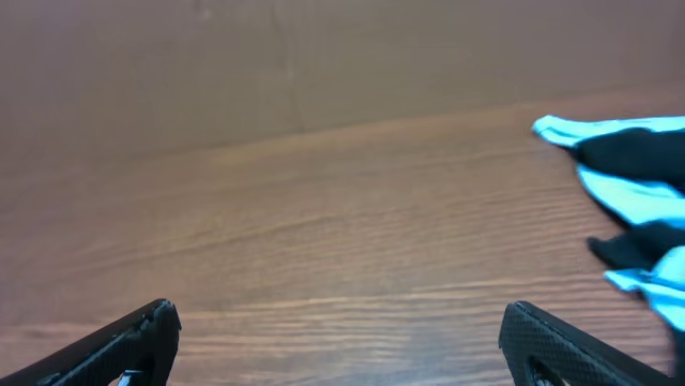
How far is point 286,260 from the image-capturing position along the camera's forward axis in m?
0.378

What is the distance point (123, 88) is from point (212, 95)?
15.0cm

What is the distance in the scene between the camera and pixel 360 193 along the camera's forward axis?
1.491 ft

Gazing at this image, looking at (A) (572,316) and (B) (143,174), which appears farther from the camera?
(B) (143,174)

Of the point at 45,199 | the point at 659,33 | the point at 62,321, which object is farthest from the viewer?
the point at 45,199

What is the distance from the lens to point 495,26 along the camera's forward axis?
534 mm

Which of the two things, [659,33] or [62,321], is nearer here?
[62,321]

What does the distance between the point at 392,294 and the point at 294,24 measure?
0.427 m

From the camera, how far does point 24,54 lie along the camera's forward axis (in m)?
0.552

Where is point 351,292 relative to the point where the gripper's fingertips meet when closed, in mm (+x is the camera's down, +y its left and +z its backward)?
(60, -12, -232)

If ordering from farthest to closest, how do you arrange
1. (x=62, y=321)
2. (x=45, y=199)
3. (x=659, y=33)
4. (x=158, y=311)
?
(x=45, y=199)
(x=659, y=33)
(x=62, y=321)
(x=158, y=311)

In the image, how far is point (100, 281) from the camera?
401 millimetres

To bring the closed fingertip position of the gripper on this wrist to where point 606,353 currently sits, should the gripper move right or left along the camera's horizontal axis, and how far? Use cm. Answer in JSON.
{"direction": "right", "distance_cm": 4.9}

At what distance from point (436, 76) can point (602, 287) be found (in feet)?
1.323

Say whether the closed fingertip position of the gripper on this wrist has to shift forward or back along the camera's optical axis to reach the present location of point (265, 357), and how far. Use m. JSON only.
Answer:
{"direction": "forward", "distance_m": 0.191}

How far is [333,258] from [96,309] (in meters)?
0.257

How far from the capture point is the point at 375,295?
0.319 metres

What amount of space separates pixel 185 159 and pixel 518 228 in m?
0.558

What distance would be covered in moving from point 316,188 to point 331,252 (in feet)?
0.427

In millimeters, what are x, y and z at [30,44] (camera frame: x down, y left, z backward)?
(-232, 487, -543)

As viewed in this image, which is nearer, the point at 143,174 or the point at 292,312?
the point at 292,312

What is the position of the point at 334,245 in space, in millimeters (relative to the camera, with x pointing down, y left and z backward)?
(59, 6, -384)

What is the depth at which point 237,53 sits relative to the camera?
1.822 ft

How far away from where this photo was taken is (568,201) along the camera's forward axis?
375 millimetres

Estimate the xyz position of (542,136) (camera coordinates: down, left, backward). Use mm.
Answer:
(-78, -287, -489)

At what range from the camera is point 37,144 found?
2.120 feet

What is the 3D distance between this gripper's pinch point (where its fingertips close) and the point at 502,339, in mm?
46
